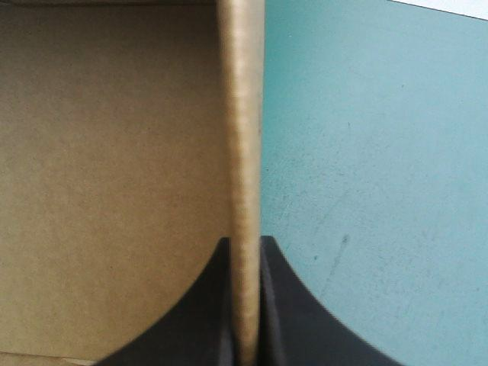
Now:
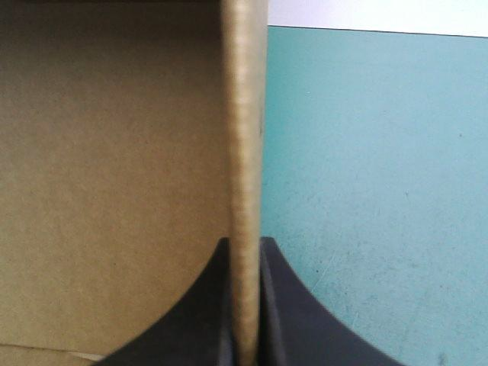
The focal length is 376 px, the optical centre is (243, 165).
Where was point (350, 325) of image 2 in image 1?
[283, 210]
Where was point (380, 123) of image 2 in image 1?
[341, 68]
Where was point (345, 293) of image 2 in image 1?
[284, 188]
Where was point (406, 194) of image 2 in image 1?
[348, 123]
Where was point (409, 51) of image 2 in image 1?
[378, 13]
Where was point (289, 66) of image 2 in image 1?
[277, 11]
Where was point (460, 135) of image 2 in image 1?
[402, 85]
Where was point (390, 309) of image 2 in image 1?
[315, 203]
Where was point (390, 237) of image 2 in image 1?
[328, 153]
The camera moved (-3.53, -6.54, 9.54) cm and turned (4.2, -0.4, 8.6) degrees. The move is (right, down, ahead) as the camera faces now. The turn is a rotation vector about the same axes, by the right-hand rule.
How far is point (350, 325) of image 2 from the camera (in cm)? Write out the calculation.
Match in image 1: (283, 210)
Lens distortion: small
Corrected for the turn = (283, 210) rotated by (-4.2, 0.4, -8.6) degrees = (295, 231)
Shift in y = 231 - 325 = -94 px
Pixels from centre = 231 - 165 = 66 px
Depth = (focal length · move down - pixels from centre · move ahead) / shift = (376 · (-6.54) - 66 · 9.54) / (-94) = (-2459.04 - 629.64) / (-94) = -3088.68 / (-94) = 32.9 cm
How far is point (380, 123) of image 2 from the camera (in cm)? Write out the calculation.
Match in image 1: (341, 68)
Lens distortion: small
Corrected for the turn = (341, 68) rotated by (-4.2, 0.4, -8.6) degrees = (329, 83)
Shift in x = 329 - 380 = -51 px
Pixels from centre = 329 - 243 = 86 px
Depth = (focal length · move right - pixels from centre · move ahead) / shift = (376 · (-3.53) - 86 · 9.54) / (-51) = (-1327.28 - 820.44) / (-51) = -2147.72 / (-51) = 42.1 cm
